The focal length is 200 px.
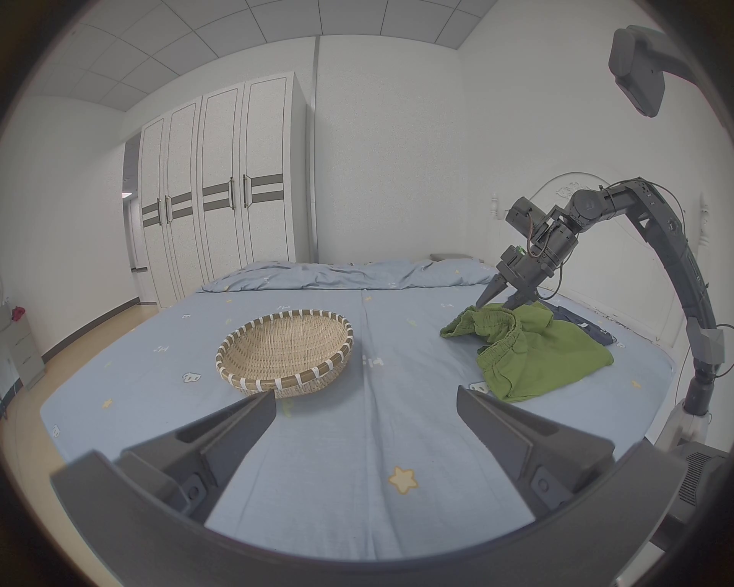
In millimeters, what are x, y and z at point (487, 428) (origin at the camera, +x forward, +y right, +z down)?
(63, 49, 55)

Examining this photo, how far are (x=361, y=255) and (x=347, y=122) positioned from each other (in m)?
1.301

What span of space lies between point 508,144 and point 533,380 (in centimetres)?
160.6

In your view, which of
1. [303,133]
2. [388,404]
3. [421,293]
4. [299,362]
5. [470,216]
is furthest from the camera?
[470,216]

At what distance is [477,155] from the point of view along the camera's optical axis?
146.8 cm

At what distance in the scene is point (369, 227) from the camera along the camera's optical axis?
184.1cm

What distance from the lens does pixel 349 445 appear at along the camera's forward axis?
23.3 centimetres

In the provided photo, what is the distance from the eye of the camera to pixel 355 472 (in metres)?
0.194

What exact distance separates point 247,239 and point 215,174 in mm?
578

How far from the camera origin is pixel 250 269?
1.083 m

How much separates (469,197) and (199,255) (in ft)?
8.243

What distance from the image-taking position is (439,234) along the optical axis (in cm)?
190.1

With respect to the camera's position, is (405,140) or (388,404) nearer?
(388,404)

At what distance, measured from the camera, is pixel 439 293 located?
0.834 metres

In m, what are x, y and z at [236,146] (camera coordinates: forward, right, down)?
(1.061, -0.936, -1.059)

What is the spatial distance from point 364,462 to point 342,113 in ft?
7.492

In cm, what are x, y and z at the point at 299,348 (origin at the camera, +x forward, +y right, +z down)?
(45.6, -16.3, 13.2)

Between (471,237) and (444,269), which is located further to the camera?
(471,237)

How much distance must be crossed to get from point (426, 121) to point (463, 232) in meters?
1.191

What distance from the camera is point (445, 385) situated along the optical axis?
342 mm

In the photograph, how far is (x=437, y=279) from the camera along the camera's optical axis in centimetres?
94.1

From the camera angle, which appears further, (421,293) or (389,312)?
(421,293)

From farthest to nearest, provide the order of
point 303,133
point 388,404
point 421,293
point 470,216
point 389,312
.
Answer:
point 470,216, point 303,133, point 421,293, point 389,312, point 388,404
